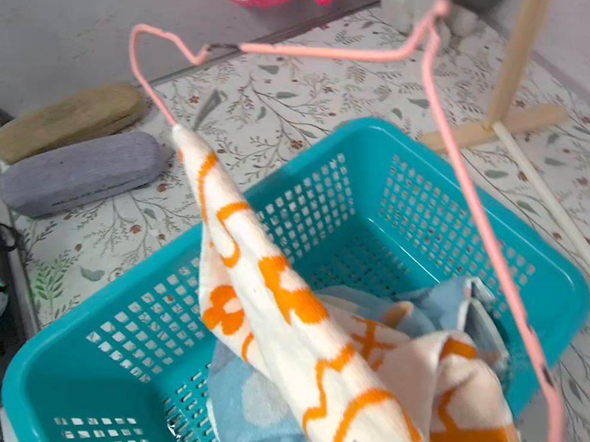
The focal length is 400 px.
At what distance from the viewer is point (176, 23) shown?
0.68 metres

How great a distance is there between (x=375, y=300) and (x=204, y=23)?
21.28 inches

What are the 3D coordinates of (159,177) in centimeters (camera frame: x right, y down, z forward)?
(-15.4, -4.7, 53.0)

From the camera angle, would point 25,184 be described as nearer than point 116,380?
No

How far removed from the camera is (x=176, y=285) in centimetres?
34.9

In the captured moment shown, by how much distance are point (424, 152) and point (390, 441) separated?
25.7cm

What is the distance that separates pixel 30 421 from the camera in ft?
0.93

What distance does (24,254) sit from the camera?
49.2cm

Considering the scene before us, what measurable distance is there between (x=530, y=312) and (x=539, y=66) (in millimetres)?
430

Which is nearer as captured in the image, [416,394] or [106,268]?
[416,394]

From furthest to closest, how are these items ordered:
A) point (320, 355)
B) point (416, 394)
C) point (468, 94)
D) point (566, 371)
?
point (468, 94), point (566, 371), point (416, 394), point (320, 355)

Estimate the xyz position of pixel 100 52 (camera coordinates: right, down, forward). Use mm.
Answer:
(-271, -226, 671)

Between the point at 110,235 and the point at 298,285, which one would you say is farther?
the point at 110,235

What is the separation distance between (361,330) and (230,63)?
47.5 centimetres

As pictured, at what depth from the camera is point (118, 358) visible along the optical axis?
0.35m

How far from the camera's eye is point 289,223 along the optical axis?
39.6 cm

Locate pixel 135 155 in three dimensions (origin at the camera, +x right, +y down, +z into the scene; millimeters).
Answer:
(-171, -67, 503)

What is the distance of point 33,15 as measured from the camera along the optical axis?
60.9 centimetres

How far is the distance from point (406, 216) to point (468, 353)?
172 mm

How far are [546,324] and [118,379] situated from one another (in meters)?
0.35

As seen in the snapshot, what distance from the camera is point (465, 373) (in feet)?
0.82

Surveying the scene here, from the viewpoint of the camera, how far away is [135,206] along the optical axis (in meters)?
0.51

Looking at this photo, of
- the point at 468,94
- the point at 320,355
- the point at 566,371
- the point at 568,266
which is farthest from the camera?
the point at 468,94
